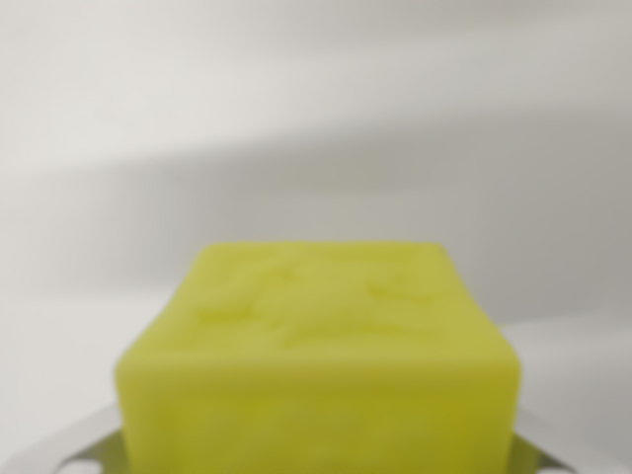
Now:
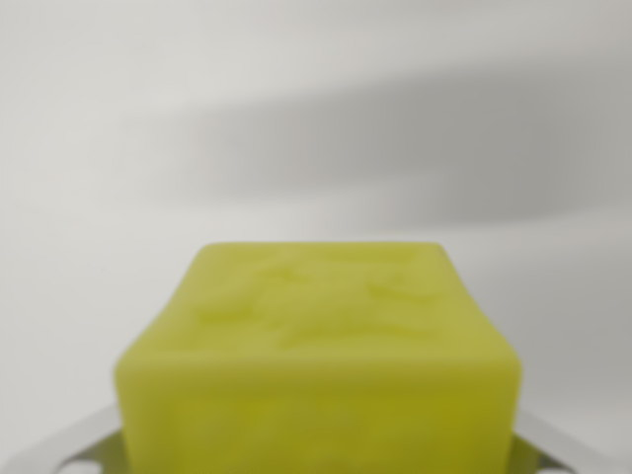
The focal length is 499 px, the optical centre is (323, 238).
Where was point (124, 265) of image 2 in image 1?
[21, 357]
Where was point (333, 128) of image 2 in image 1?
[337, 152]
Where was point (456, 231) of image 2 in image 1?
[527, 307]
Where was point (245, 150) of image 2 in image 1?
[199, 186]
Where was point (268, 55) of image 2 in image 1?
[231, 36]
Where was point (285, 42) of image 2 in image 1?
[260, 15]
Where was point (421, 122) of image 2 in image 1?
[477, 143]
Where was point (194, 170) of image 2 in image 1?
[119, 217]
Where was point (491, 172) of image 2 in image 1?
[585, 219]
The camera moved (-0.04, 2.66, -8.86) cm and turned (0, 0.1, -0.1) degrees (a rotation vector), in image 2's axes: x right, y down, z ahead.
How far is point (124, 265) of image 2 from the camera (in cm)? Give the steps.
In image 1: (21, 357)
Lens distortion: small
With the camera's turn undone = (21, 357) rotated by (0, -0.1, 0.1) degrees = (20, 357)
Disparity in x = 20 - 124 = -104 px
Pixels from centre = 20 - 323 = -303 px
Depth = (focal length * move right - pixels from centre * move ahead) / disparity = (499 * (-0.04) - (-303) * (-8.86)) / (-104) = (-19.96 - 2684.58) / (-104) = -2704.54 / (-104) = 26.0 cm
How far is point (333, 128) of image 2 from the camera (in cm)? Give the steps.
In image 1: (337, 152)
Lens distortion: small
With the camera's turn undone = (337, 152) rotated by (0, -0.1, 0.1) degrees = (336, 152)
Disparity in y = 152 - 128 = 24 px
Pixels from centre = 152 - 238 = -86 px
Depth = (focal length * move down - pixels from centre * move ahead) / disparity = (499 * 2.66 - (-86) * (-8.86)) / 24 = (1327.34 - 761.96) / 24 = 565.38 / 24 = 23.6 cm
